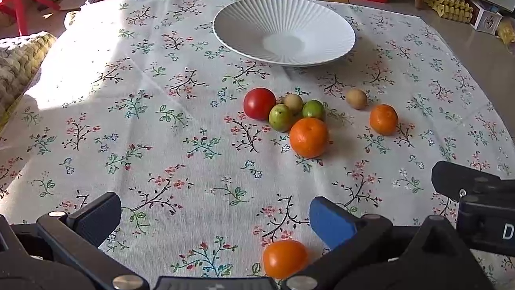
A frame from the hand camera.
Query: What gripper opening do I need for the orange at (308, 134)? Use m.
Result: Approx. 0.039 meters.
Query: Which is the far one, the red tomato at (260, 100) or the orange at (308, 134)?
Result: The red tomato.
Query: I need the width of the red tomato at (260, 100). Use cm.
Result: Approx. 3.2 centimeters.
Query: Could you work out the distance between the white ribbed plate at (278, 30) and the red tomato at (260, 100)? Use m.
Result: Approx. 0.186 meters.
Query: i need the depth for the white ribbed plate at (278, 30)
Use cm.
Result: Approx. 44.7 centimeters.
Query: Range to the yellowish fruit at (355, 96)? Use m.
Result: Approx. 0.333 meters.
